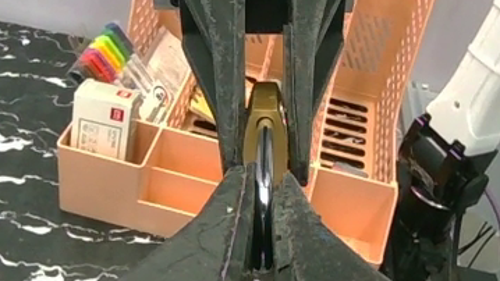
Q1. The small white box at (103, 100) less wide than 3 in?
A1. Yes

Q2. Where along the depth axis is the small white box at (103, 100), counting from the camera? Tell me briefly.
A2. The small white box at (103, 100) sits 557 mm from the camera.

